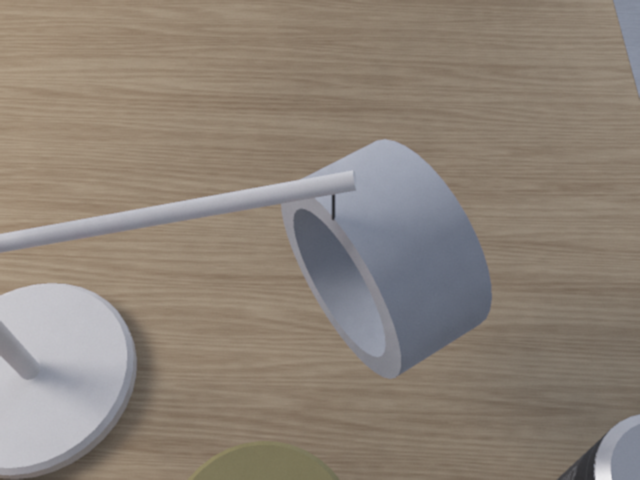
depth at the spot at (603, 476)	0.256 m
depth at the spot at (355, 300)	0.359 m
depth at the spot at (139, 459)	0.392 m
